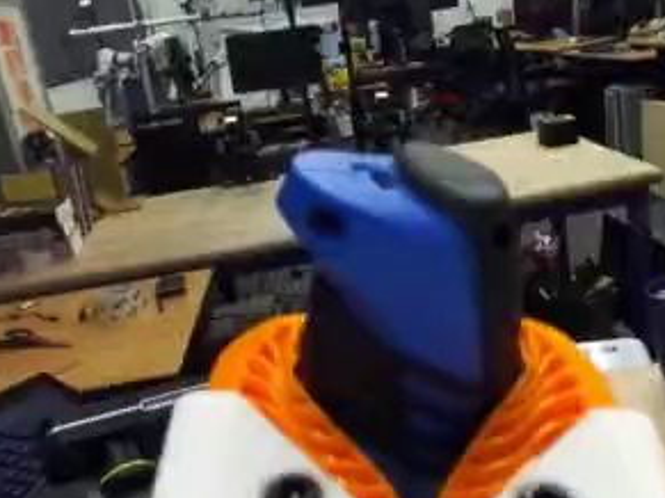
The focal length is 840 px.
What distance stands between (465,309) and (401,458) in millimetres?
34

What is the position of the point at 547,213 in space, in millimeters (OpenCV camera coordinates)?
(590, -98, 2254)

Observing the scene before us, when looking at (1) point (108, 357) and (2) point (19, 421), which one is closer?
(2) point (19, 421)

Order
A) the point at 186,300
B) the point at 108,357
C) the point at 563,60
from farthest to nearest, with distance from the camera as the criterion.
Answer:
the point at 563,60
the point at 186,300
the point at 108,357

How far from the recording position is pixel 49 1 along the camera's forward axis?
5.213 metres

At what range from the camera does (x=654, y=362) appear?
3.036 ft

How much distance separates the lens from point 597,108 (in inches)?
213.27

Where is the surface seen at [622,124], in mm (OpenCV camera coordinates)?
(1709, -736, 4813)

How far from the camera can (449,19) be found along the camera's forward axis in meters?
6.480

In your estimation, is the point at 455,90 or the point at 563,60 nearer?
the point at 563,60

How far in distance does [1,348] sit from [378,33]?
198.14 inches

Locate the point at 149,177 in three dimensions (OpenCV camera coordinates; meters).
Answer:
(-0.788, -0.312, 3.722)

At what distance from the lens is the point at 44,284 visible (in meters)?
2.228

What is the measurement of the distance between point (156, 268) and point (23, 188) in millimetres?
759

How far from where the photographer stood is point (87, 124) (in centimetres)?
340.9

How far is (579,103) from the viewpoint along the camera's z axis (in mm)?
5558

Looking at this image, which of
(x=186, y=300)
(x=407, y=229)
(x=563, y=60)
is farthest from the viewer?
(x=563, y=60)

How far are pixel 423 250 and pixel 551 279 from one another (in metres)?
2.808

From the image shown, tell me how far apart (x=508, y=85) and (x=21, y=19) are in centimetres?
346.2

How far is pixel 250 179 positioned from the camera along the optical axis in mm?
3156

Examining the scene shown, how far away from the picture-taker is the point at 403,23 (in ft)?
20.682

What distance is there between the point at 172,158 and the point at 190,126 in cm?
15.9

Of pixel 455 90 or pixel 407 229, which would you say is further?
pixel 455 90
